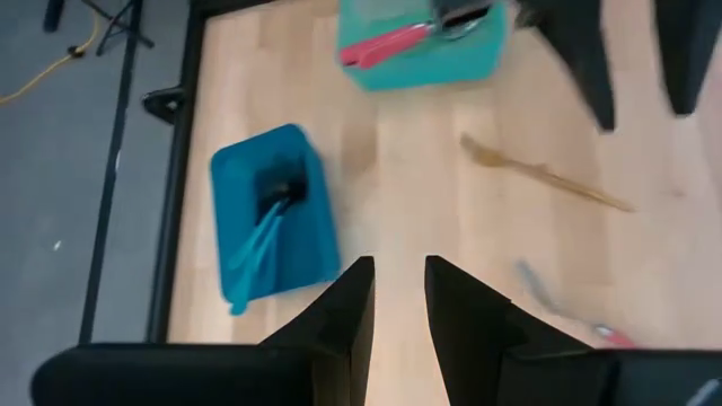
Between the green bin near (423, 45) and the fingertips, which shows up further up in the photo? In the photo, the green bin near (423, 45) appears further up.
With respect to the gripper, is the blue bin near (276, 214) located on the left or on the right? I'd say left.
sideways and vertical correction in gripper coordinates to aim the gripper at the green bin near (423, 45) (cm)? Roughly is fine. Move 5cm right and 9cm up.
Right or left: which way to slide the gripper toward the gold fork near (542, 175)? Right, I think.
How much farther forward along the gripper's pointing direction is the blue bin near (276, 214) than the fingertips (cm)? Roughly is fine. It's 31cm.
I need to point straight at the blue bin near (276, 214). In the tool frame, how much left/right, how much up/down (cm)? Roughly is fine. It's 12cm left and 10cm down.
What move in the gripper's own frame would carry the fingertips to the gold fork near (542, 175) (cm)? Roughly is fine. Go 18cm right, 5cm down and 28cm forward.
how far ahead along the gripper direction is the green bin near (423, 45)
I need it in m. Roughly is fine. Still 0.35m.
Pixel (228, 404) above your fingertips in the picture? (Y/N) N.
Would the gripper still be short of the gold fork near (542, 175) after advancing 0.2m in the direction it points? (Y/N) Y
